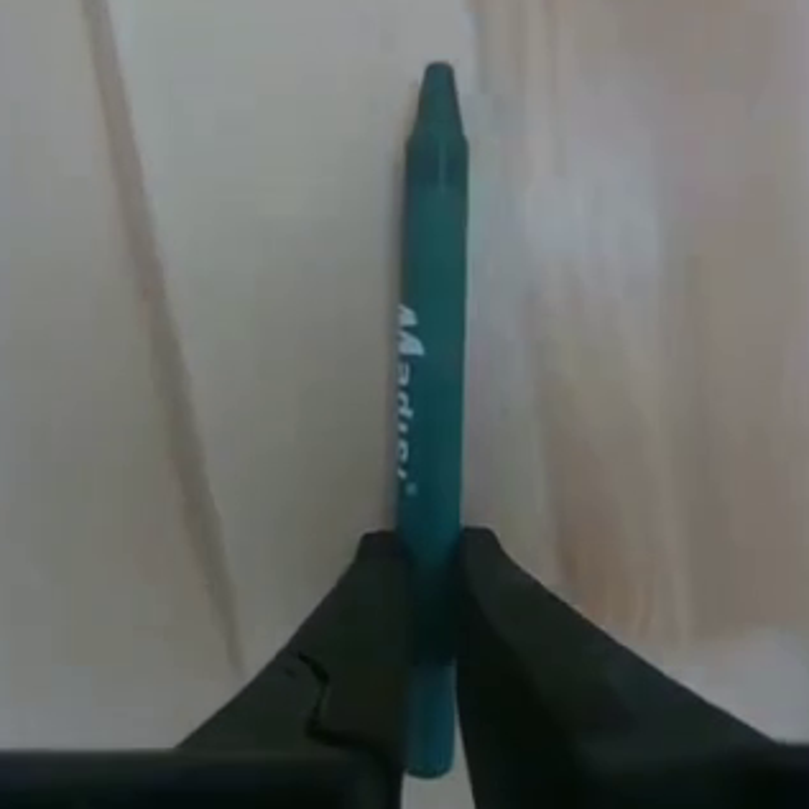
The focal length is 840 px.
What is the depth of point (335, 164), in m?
0.082
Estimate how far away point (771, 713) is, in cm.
9.4
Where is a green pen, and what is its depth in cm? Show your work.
Location: (435, 149)
Endpoints: (421, 777), (437, 65)
Size in pixels = sqrt((437 - 421)^2 + (777 - 65)^2) = 712 px
Real size: about 7.6 cm
Depth = focal length * real size / size in pixels = 840 * 7.6 / 712 = 9.0 cm
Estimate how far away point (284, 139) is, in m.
0.081
